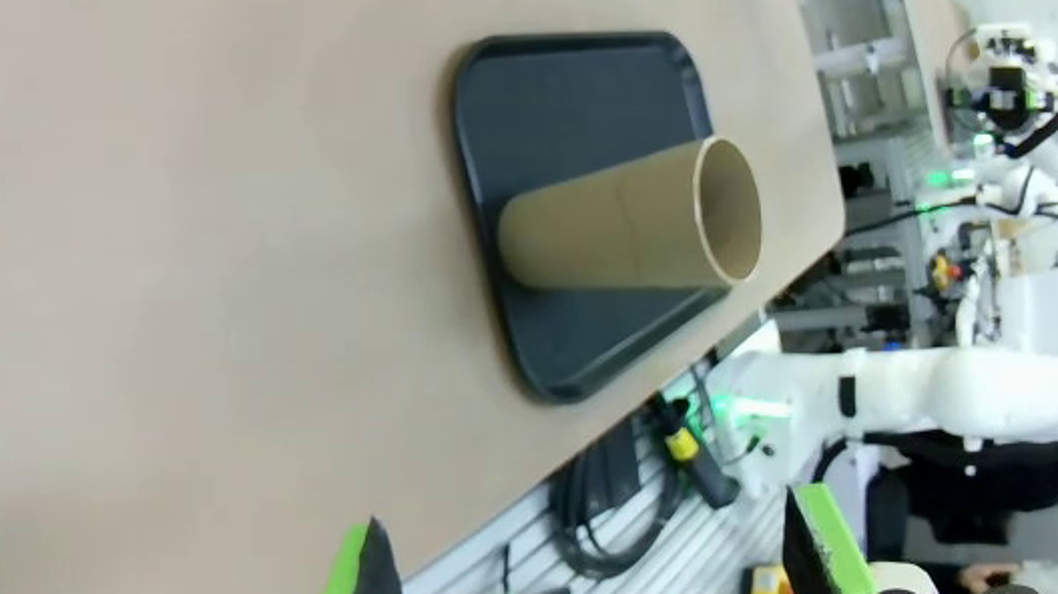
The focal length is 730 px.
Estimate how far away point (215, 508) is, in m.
0.318
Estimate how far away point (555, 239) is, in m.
0.447
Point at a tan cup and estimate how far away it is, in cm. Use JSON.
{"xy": [669, 219], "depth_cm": 38.5}
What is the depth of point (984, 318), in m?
2.323
